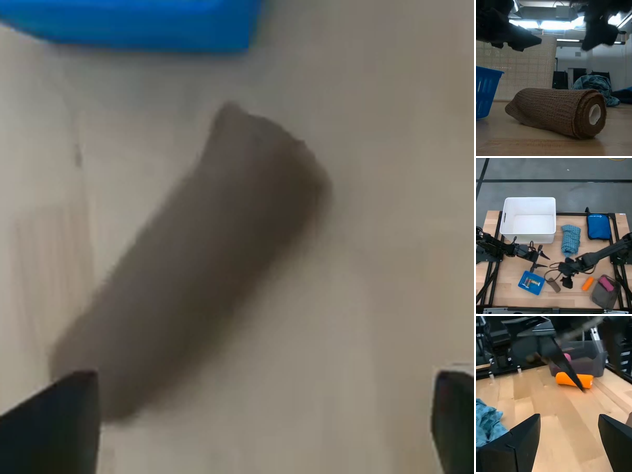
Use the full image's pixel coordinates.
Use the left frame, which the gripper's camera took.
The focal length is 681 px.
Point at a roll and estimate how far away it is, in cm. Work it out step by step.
Pixel: (197, 258)
Edges: (137, 234), (245, 310)
Span in pixels = √((245 − 137)² + (310 − 234)²) = 132 px
Physical span ≈ 4.7 cm
Depth = focal length × physical span / span in pixels = 681 × 4.7 / 132 = 24.2 cm
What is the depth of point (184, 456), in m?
0.230
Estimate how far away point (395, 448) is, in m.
0.210
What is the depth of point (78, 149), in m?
0.260
